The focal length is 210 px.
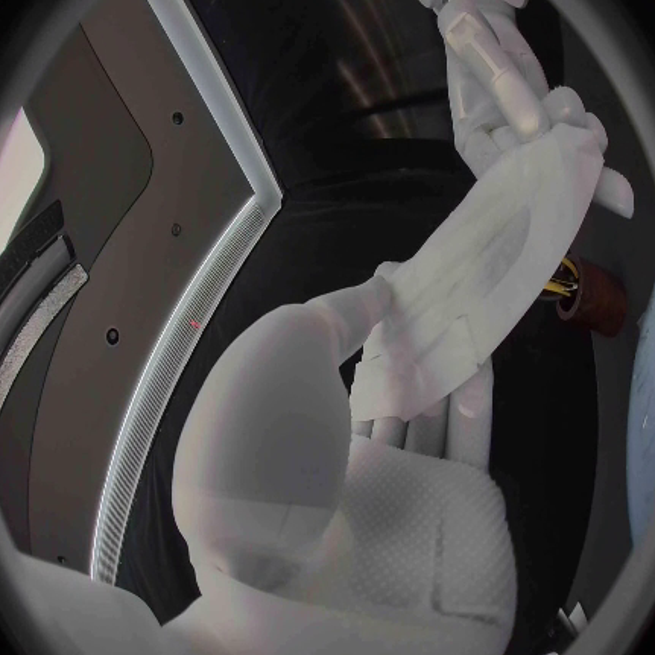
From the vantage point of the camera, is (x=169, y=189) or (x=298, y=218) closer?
(x=169, y=189)

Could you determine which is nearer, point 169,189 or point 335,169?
point 169,189

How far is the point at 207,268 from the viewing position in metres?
1.216

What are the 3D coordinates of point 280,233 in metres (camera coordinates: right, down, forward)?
(-0.331, -0.533, 1.382)

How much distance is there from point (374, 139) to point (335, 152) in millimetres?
273

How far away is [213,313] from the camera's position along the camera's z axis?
51.25 inches

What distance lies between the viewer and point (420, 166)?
3.107 ft

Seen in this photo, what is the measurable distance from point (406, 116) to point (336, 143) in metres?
0.445

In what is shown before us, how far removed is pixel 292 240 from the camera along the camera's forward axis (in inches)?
49.89

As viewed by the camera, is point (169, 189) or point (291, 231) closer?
point (169, 189)

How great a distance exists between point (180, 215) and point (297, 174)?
0.834 meters

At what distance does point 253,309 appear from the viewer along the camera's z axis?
1.122m

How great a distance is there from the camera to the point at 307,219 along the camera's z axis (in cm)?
131.7

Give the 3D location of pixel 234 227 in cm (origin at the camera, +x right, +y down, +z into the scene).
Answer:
(-64.3, -56.3, 129.6)

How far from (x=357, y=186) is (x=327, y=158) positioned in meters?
0.249

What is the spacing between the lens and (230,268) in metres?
1.358

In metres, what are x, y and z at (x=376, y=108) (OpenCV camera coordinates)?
(0.249, -0.909, 0.831)

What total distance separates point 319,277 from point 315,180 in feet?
2.427

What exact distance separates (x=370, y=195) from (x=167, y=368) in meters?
1.521

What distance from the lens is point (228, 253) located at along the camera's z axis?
1.315 metres

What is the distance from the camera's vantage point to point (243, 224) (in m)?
1.346
